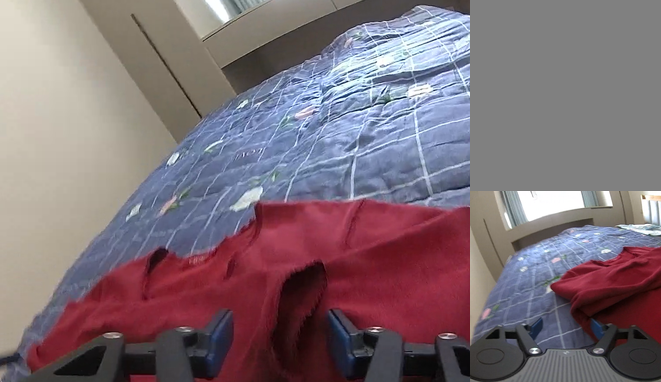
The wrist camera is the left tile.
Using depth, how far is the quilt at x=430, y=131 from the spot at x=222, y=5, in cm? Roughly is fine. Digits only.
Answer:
199
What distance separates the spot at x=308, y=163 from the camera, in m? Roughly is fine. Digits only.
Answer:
0.37
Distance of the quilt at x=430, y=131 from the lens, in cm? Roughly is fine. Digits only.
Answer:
28
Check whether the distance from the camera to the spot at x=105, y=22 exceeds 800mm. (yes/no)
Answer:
Yes.
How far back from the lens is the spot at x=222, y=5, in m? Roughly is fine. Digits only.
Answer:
1.89
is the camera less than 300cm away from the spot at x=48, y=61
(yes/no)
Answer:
Yes.
